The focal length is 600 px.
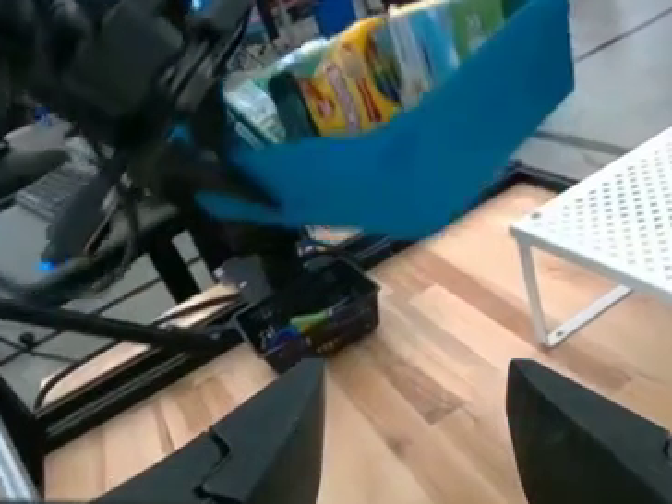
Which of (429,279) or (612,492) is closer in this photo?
(612,492)

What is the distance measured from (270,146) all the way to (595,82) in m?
3.708

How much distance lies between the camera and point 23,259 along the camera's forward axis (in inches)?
44.39

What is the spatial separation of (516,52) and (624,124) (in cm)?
303.5

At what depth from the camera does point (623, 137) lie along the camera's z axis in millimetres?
2891

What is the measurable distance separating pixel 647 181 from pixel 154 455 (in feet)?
1.826

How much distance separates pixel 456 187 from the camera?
33.9 centimetres

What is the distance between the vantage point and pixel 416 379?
0.605 meters

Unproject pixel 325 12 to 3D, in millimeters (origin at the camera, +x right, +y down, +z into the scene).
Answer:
(-91, -2322, 5941)

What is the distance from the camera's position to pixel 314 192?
1.156ft

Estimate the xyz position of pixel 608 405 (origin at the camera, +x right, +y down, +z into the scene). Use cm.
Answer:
(3.8, 2.1, 8.1)

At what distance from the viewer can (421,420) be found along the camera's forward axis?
1.823 ft

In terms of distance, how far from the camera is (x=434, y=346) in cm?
63.7

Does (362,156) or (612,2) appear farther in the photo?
(612,2)

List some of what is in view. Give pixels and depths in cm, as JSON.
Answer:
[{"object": "small black basket", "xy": [307, 322], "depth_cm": 71.8}, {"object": "tilted tray", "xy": [414, 111], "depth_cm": 30.9}]

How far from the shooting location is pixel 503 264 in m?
0.720

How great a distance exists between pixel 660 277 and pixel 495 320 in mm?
250

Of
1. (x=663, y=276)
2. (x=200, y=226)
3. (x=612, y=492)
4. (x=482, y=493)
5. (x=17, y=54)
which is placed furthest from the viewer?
(x=200, y=226)
